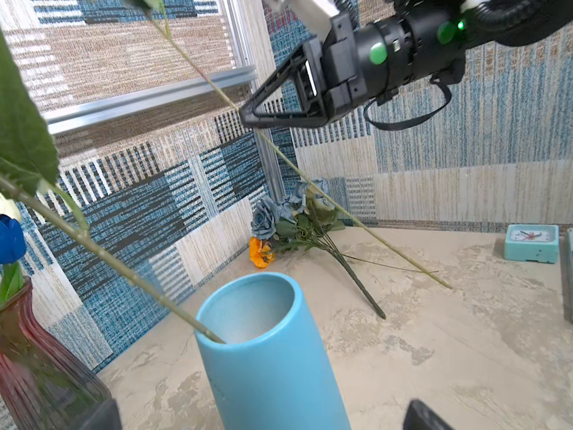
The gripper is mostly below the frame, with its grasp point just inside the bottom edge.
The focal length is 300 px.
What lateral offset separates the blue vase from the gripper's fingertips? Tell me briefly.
My estimate is 0.9 cm right.

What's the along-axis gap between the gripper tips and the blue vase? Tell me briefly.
5.1 cm in the pointing direction.

